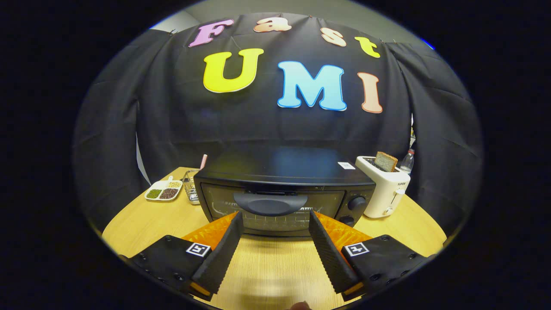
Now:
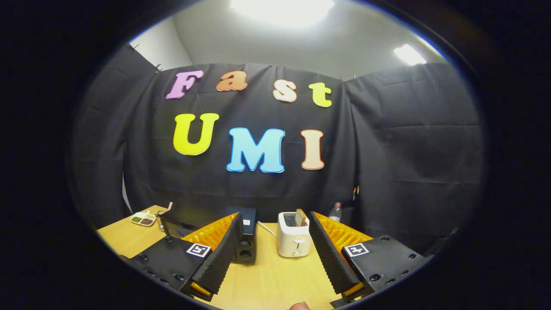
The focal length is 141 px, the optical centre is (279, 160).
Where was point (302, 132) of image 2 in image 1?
[359, 74]
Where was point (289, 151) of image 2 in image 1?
[349, 90]
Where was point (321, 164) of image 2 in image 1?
[380, 108]
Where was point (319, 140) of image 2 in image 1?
[375, 84]
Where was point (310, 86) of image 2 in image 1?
[356, 38]
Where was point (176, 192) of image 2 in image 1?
[208, 143]
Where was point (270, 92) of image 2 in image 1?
[318, 35]
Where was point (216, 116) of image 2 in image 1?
[260, 50]
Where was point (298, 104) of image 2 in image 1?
[348, 50]
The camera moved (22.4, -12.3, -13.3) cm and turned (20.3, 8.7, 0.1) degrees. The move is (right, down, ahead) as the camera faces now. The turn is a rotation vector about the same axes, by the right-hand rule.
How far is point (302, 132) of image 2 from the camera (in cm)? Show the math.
Same point in image 1: (359, 74)
Lens distortion: too large to triangulate
Depth ≈ 99.3 cm
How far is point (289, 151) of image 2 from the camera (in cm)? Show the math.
Same point in image 1: (349, 90)
Lens distortion: too large to triangulate
Depth ≈ 96.4 cm
